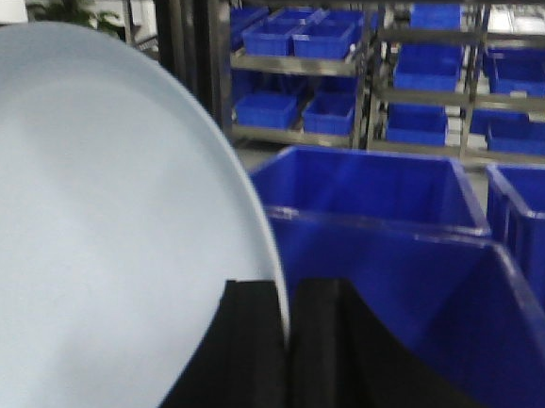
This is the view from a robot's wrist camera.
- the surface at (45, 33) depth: 14.8 centimeters
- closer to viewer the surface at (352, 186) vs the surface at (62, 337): the surface at (62, 337)
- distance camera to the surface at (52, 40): 14.9 centimeters
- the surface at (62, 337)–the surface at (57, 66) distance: 9.3 centimeters
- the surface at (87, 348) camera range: 16.8 centimeters
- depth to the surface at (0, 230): 16.8 centimeters
